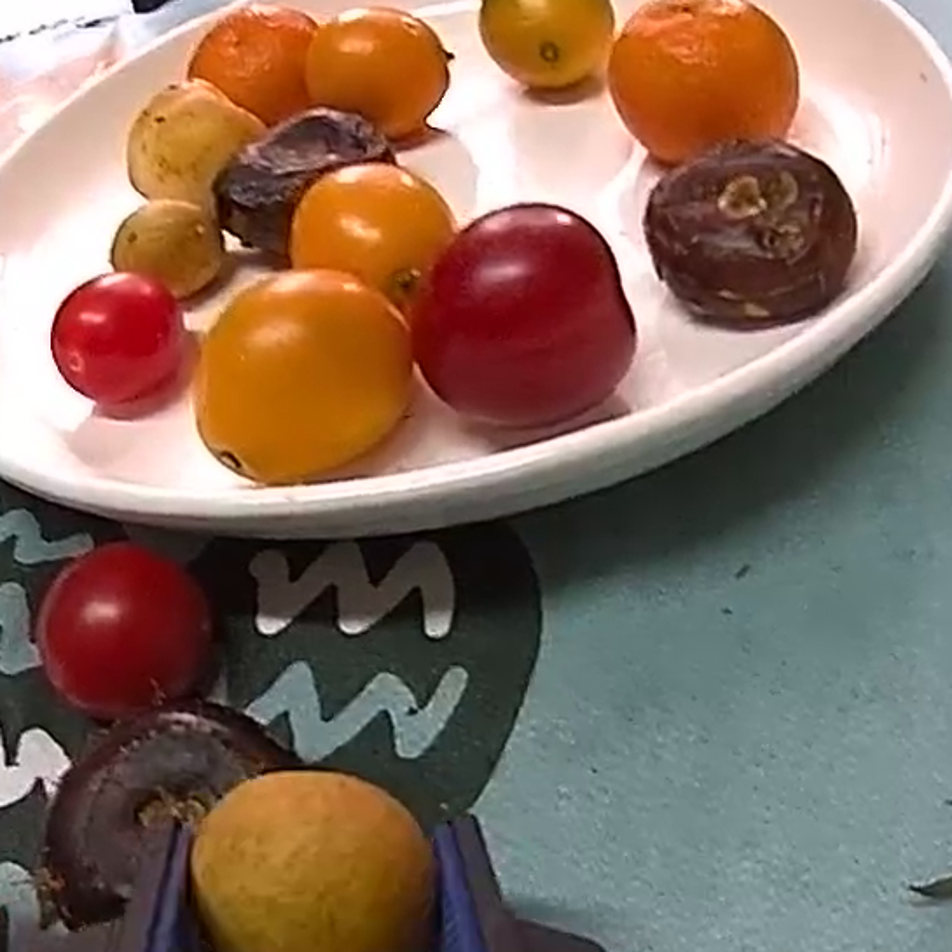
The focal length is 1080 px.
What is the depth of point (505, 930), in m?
0.10
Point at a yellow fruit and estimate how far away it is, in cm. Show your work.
Location: (310, 876)
Opposite edges: (193, 896), (432, 896)
Size in pixels = 432 - 193 = 239 px
Actual size: about 2.5 cm
Depth = focal length * actual size / size in pixels = 1080 * 2.5 / 239 = 11.3 cm
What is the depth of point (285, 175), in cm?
23.9
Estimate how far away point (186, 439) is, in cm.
22.3
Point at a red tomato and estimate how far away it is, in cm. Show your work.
Location: (523, 324)
Opposite edges: (415, 352), (621, 286)
Size in pixels = sqrt((621 - 415)^2 + (352 - 286)^2) = 216 px
Actual size: about 3.7 cm
Depth = focal length * actual size / size in pixels = 1080 * 3.7 / 216 = 18.5 cm
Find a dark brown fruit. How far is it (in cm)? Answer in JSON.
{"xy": [755, 222], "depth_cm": 18.2}
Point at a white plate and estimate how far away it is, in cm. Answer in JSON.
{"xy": [881, 103], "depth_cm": 20.9}
